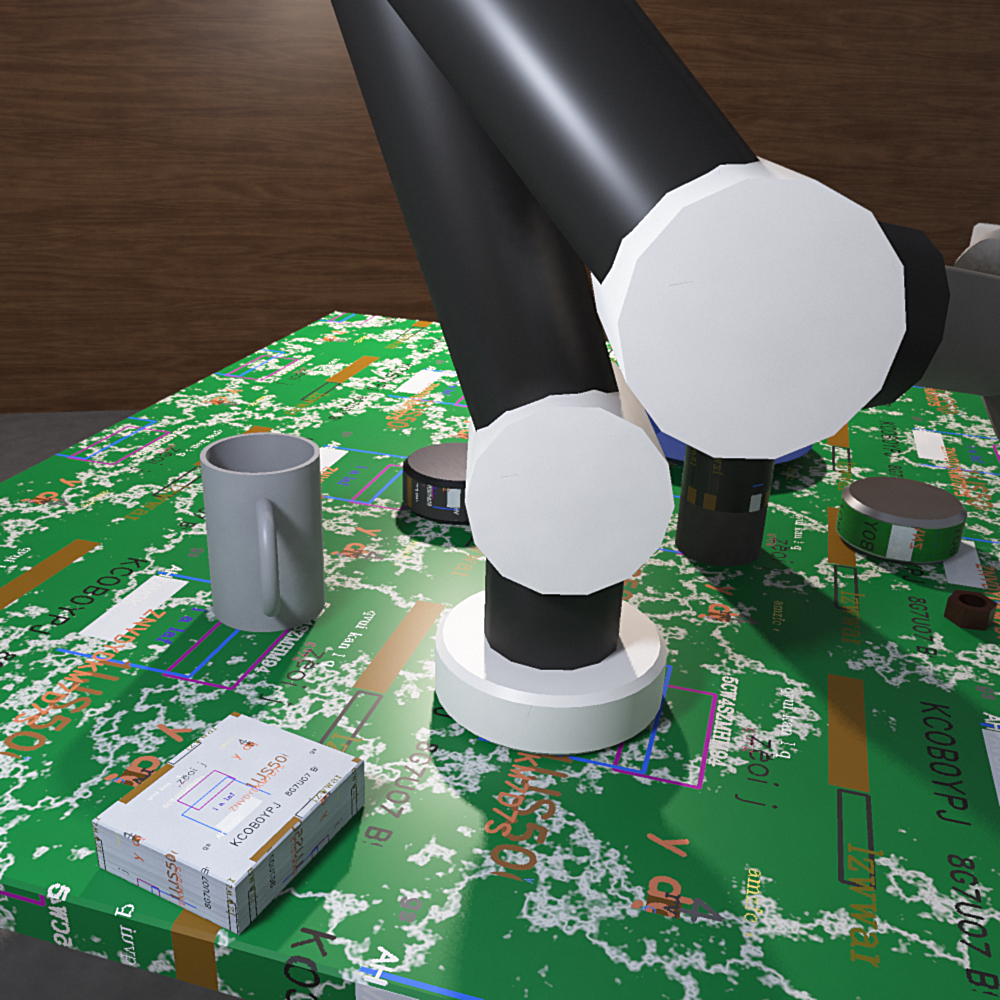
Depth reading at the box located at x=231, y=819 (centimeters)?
42.1 cm
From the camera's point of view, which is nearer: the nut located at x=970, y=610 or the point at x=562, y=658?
the point at x=562, y=658
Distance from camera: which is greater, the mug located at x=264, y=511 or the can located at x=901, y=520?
the can
